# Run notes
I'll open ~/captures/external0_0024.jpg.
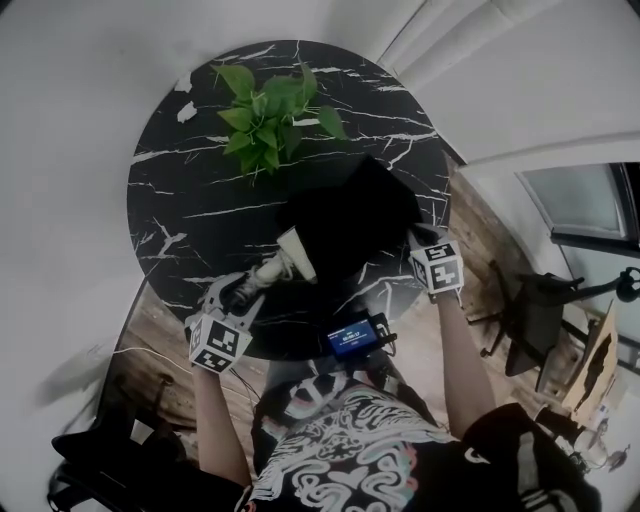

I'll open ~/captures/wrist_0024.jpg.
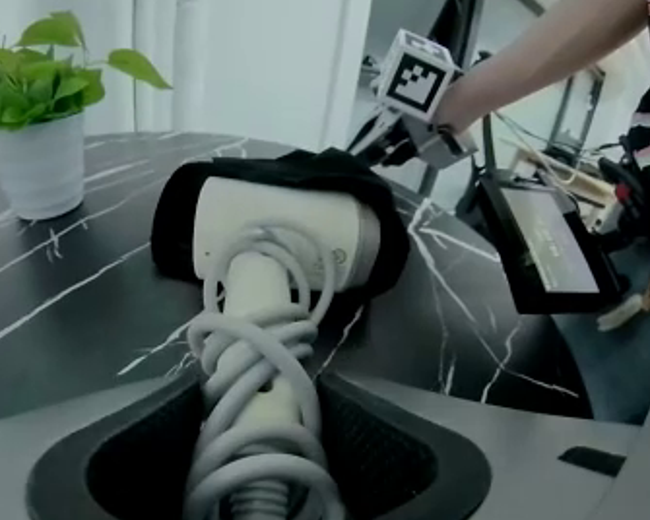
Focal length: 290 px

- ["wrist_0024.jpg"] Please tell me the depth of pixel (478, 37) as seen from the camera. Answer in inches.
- 56.2 inches
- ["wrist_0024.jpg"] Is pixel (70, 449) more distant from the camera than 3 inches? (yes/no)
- no
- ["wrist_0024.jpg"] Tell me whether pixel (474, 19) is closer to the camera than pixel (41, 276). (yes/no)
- no
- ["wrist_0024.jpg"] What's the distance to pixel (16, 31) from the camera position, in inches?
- 13.4 inches
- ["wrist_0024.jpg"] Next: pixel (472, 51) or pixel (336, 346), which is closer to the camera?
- pixel (336, 346)
